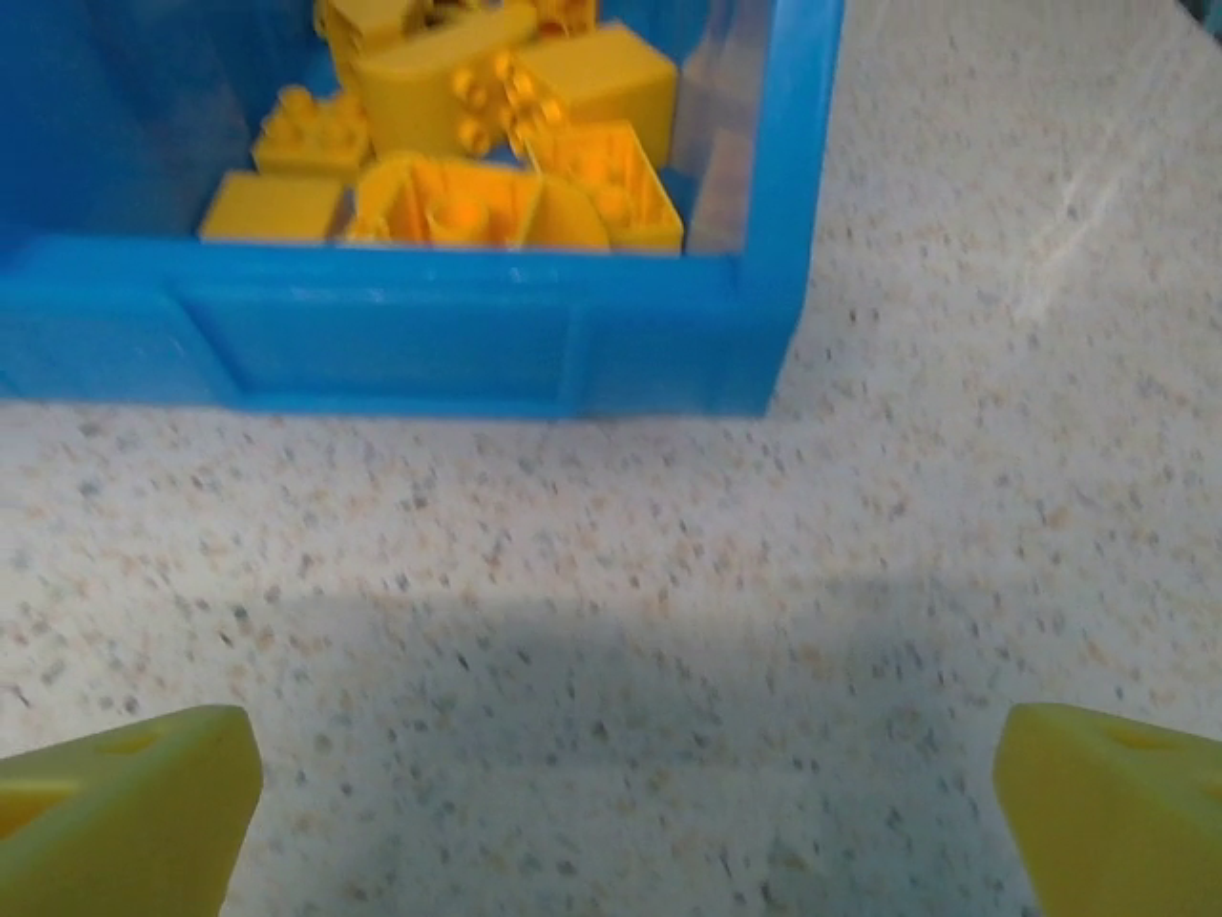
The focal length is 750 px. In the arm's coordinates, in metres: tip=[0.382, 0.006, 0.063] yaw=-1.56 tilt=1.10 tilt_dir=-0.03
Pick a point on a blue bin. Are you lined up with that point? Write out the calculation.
Blue bin: at (138, 96)
Where the gripper would land if lowered straight down: (603, 829)
Gap right in the image ~ -0.109 m
Gap up in the image ~ 0.138 m
Image right, in the arm's axes = (cos(yaw), sin(yaw)) = (cos(-1.56), sin(-1.56)) = (0.011, -1.000)
Image up, in the arm's axes = (-sin(yaw), cos(yaw)) = (1.000, 0.011)
Move = gap right * image right + gap up * image up = -0.109 * (0.011, -1.000) + 0.138 * (1.000, 0.011) = (0.137, 0.111) m
New position = tip + move = (0.382, 0.006) + (0.137, 0.111) = (0.519, 0.117) m
Length of the move = sqrt(0.137**2 + 0.111**2) = 0.176 m
Lined up (within 0.02 m)? 0.176 >= 0.02, so no
